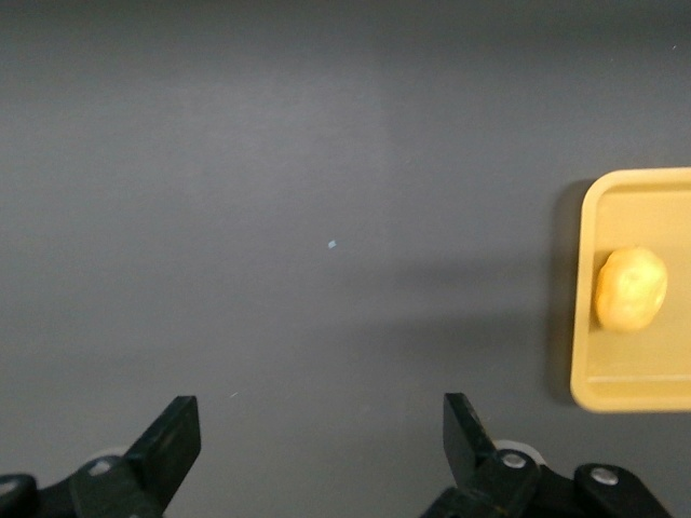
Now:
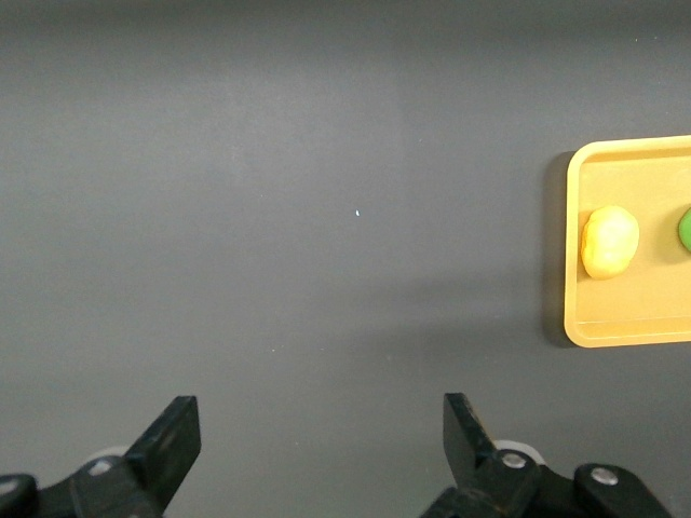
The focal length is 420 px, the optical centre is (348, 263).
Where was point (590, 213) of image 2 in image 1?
[608, 253]
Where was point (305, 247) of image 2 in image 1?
[270, 281]
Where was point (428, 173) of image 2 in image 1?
[415, 199]
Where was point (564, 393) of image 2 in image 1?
[568, 458]
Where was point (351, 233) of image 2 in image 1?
[324, 267]
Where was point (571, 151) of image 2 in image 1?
[588, 180]
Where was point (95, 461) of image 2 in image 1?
on the gripper
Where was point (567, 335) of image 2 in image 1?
[573, 393]
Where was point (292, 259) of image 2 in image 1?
[255, 294]
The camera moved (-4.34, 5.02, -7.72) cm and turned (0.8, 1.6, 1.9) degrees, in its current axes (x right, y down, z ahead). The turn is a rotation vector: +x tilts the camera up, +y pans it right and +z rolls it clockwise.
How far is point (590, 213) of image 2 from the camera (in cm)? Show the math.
In image 1: (608, 253)
Lens distortion: small
Corrected for the turn = (608, 253) rotated by (-0.8, -1.6, -1.9) degrees = (592, 251)
Disparity in y = 251 − 213 = 38 px
Pixels from centre = 251 − 263 = -12 px
Depth = (focal length × move down − pixels from centre × move ahead) ÷ disparity = (420 × 5.02 − (-12) × (-7.72)) ÷ 38 = (2108.4 − 92.64) ÷ 38 = 2015.76 ÷ 38 = 53.0 cm
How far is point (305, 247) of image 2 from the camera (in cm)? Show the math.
In image 1: (270, 281)
Lens distortion: small
Corrected for the turn = (270, 281) rotated by (-0.8, -1.6, -1.9) degrees = (258, 290)
Disparity in x = 258 − 305 = -47 px
Pixels from centre = 258 − 348 = -90 px
Depth = (focal length × move right − pixels from centre × move ahead) ÷ disparity = (420 × (-4.34) − (-90) × (-7.72)) ÷ (-47) = (-1822.8 − 694.8) ÷ (-47) = -2517.6 ÷ (-47) = 53.6 cm
